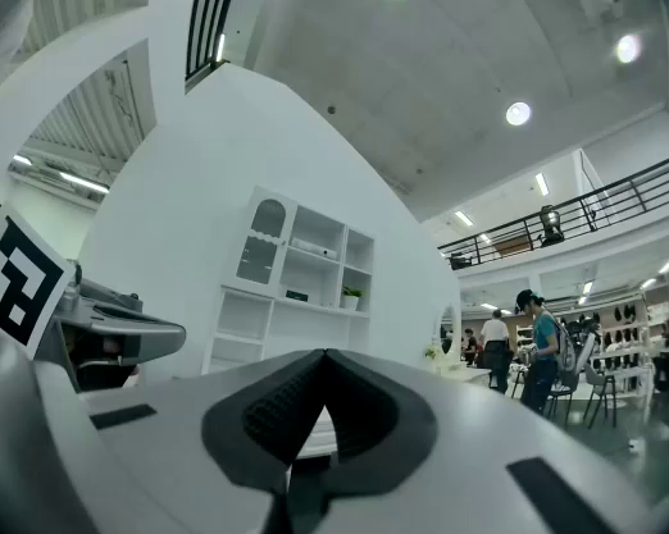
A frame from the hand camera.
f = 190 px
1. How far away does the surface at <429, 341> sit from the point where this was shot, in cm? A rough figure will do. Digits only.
202
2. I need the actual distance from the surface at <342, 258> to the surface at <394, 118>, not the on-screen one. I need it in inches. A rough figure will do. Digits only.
150
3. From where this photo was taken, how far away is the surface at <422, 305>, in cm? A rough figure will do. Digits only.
207
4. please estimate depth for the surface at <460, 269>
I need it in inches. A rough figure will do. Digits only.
149
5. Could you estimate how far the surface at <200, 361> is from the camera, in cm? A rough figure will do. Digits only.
92
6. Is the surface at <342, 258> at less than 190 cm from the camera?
yes
